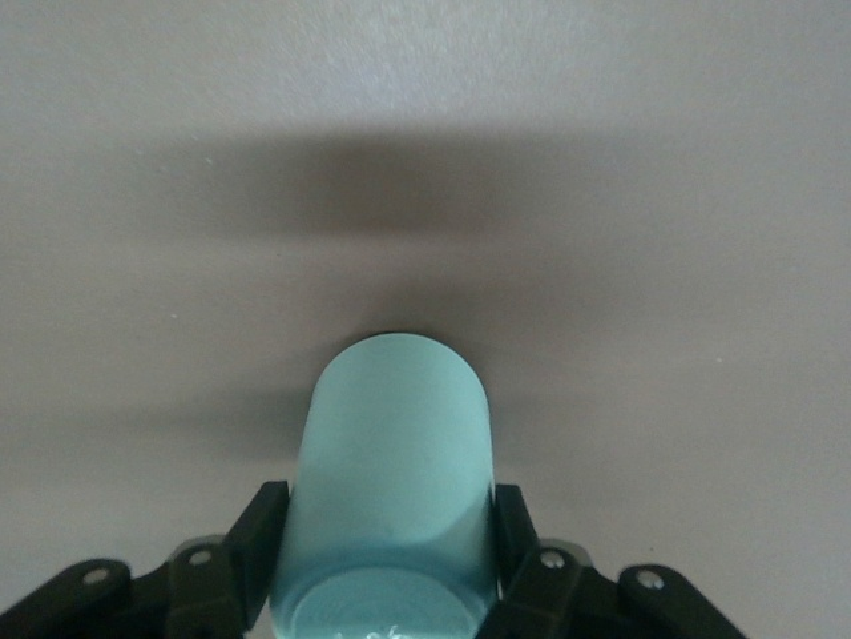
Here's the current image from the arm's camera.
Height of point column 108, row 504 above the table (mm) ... 0
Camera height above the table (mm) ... 170
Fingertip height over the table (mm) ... 41
